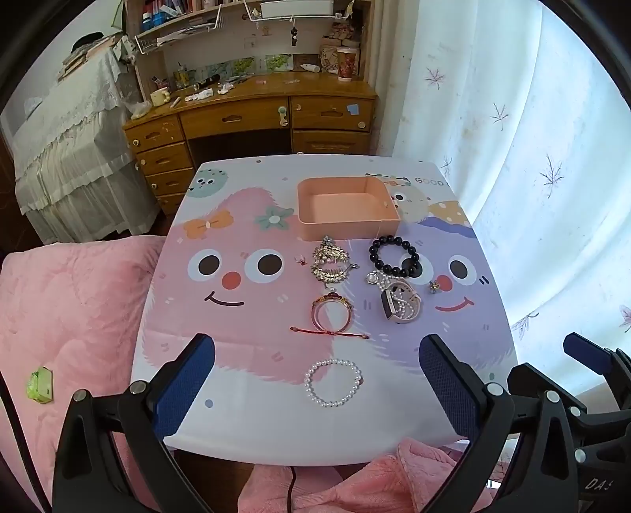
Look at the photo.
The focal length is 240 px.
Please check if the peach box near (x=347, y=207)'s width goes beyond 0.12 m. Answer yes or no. yes
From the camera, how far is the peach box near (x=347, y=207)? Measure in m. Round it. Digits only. 0.49
